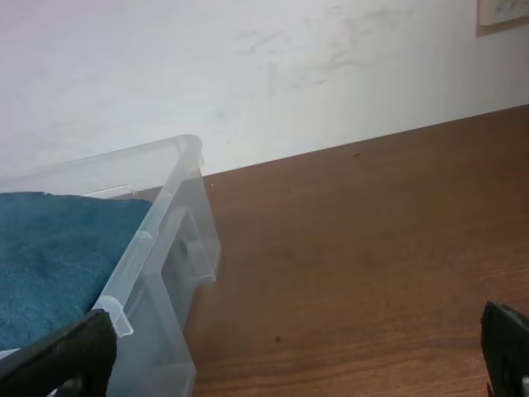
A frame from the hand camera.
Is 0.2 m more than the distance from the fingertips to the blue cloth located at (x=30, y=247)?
no
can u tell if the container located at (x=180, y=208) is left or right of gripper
For the container located at (x=180, y=208), it's left.
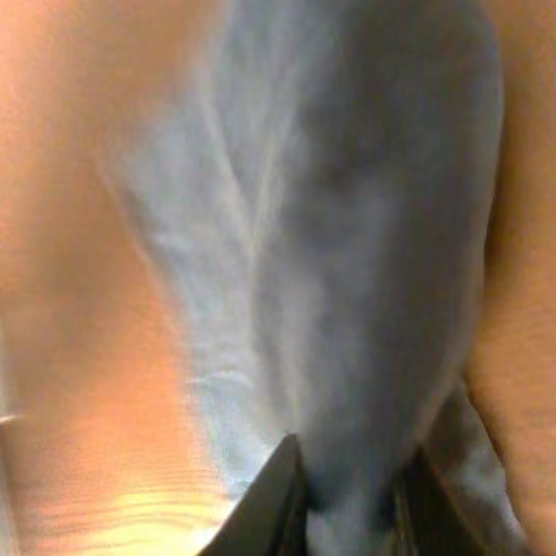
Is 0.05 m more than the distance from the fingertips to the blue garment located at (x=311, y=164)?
no
